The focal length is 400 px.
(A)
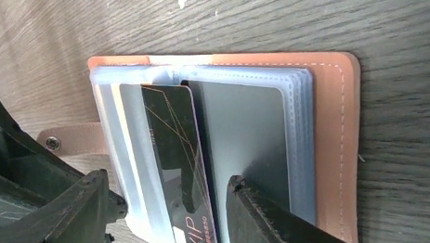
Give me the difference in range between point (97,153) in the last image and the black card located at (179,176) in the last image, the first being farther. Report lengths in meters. About 0.086 m
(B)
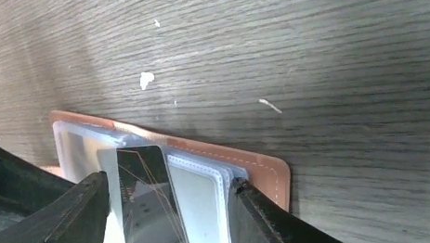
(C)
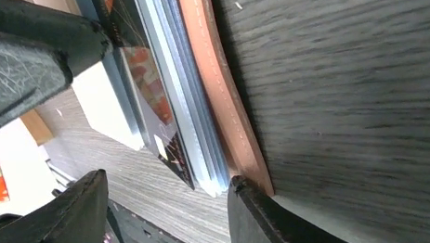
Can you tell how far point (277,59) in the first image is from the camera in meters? About 0.136 m
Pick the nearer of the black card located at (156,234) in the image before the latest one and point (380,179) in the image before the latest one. Point (380,179) in the image before the latest one
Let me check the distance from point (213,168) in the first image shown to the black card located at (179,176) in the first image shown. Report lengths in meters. About 0.022 m
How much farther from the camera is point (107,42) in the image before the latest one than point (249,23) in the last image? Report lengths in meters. 0.086 m
